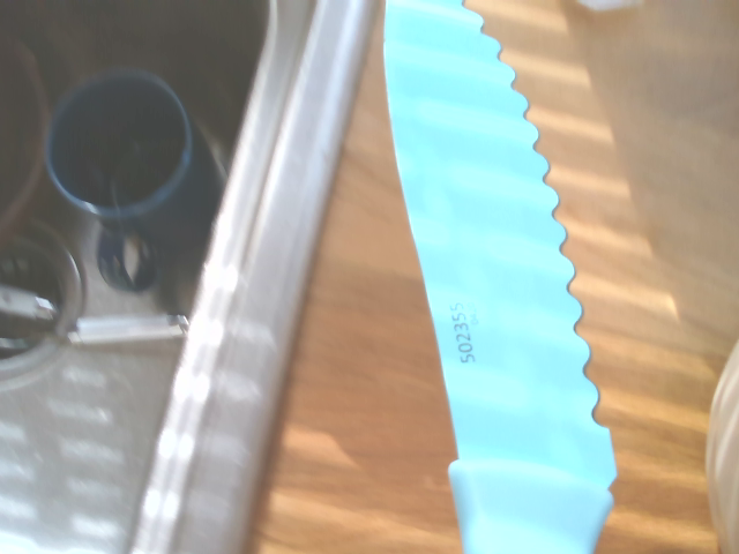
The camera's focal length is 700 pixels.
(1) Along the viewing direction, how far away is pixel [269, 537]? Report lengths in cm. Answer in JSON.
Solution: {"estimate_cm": 28.6}
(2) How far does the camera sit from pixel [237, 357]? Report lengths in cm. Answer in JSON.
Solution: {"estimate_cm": 28.8}
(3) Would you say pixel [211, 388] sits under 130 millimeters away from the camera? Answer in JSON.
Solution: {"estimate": false}
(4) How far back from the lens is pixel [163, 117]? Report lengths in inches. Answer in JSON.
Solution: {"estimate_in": 18.9}
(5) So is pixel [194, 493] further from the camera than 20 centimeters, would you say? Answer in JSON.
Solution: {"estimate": true}
